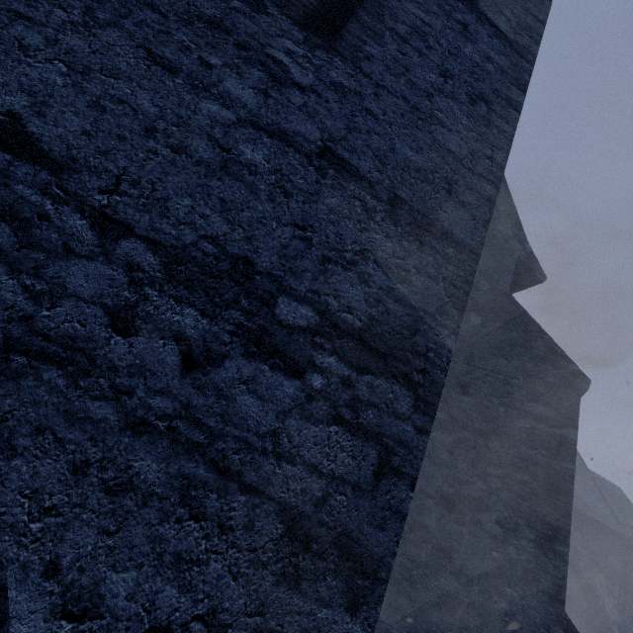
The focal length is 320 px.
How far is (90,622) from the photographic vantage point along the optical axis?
42.3 inches

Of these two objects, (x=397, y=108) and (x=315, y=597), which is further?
(x=397, y=108)

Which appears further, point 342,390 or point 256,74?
point 256,74

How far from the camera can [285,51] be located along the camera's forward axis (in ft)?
6.61

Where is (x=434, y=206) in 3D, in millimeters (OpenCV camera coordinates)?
(773, -721, 2070)

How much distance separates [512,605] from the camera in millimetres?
3348

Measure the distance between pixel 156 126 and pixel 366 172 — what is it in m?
1.18

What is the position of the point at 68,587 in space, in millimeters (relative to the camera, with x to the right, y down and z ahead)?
(-845, 923, 1080)

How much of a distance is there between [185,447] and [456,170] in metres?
2.37

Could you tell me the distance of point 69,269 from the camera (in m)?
1.33

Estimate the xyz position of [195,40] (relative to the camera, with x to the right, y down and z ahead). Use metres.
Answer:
(-0.70, -1.59, 1.83)

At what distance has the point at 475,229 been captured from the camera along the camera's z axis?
2.13 metres

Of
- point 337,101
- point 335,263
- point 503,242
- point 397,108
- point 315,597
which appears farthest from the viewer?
point 503,242

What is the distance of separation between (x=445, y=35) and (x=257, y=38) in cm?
167

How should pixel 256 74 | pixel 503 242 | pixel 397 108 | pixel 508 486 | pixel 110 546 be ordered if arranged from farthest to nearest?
pixel 503 242 > pixel 508 486 > pixel 397 108 > pixel 256 74 > pixel 110 546

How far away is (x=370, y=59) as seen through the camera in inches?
88.4

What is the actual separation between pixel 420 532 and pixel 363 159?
4.22m

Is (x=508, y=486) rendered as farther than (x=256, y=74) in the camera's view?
Yes

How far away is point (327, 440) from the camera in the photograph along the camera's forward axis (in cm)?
147

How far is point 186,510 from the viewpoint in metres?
1.24

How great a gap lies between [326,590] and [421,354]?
45.6 inches

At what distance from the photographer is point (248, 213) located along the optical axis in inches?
64.9

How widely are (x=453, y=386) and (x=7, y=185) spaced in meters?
4.92
